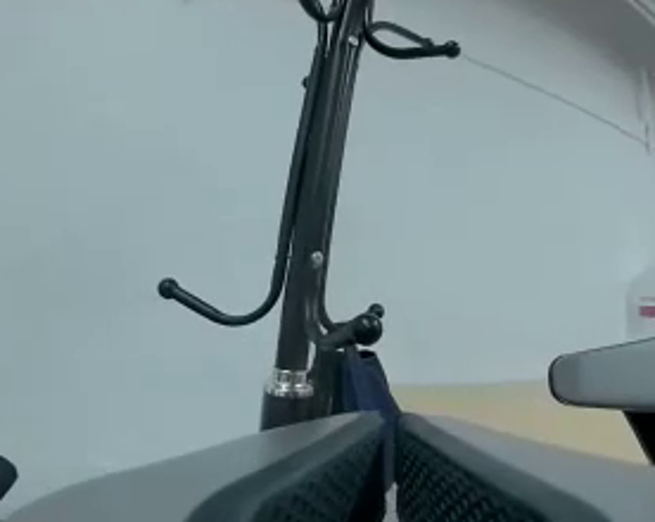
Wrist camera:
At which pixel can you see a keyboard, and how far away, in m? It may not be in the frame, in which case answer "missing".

missing

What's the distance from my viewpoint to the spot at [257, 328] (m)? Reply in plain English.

1.25 m.

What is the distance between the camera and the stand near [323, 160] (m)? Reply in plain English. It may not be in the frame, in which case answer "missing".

The stand near [323, 160] sits about 0.36 m away.

